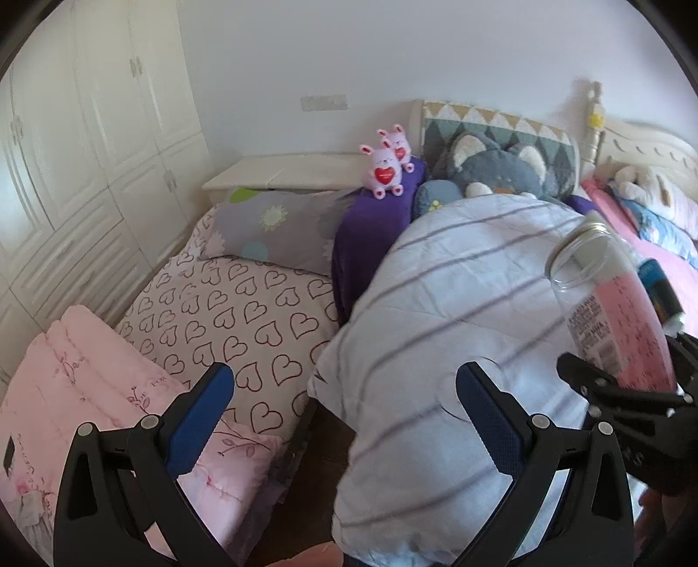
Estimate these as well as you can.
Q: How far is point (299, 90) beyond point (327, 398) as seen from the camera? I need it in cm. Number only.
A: 74.6
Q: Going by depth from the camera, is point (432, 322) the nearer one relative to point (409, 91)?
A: yep
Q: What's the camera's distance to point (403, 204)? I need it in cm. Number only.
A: 71.2
